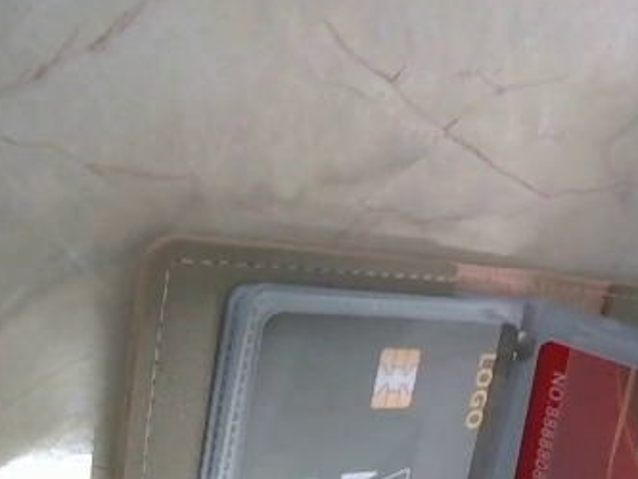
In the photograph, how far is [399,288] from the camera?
0.138 m

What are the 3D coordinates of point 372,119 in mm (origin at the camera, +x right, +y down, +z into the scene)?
(9, -20, 131)

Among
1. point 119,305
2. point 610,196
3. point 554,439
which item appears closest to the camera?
point 119,305

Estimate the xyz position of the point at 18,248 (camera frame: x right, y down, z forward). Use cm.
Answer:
(-4.2, 0.1, 10.9)

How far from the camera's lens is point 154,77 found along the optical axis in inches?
4.47

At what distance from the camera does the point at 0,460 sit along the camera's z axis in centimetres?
11.3

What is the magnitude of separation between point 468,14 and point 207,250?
2.48 inches

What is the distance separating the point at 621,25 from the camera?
0.154m

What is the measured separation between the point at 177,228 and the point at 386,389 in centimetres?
4.7

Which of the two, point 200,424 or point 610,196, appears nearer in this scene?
point 200,424

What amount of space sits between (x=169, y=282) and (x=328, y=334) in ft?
0.092

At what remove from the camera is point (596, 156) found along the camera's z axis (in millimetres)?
158

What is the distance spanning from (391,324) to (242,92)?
4.7 centimetres

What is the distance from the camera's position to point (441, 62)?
136 mm

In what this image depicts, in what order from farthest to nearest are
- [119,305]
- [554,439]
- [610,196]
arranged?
1. [610,196]
2. [554,439]
3. [119,305]

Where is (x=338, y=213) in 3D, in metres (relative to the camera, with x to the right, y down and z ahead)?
(0.004, -0.004, 0.132)

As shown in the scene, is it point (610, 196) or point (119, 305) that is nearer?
point (119, 305)

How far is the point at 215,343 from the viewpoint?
0.411ft

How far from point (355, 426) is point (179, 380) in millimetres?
33

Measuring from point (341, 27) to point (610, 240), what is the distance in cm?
8.1

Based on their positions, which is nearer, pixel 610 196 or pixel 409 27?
pixel 409 27

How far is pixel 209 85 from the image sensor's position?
117 mm

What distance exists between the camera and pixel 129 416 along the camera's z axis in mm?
121
